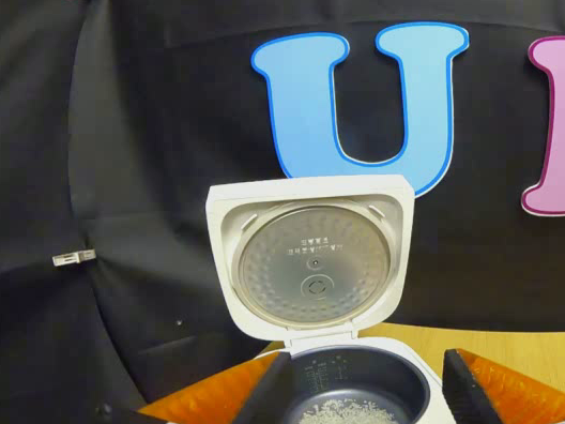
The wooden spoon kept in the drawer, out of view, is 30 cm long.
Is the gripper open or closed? The gripper is open.
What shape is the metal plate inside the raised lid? Round
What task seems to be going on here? The gripper seems to be working at a kitchen appliance with some grains in its pot.
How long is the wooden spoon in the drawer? 30 cm
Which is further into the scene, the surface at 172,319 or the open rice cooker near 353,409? the surface at 172,319
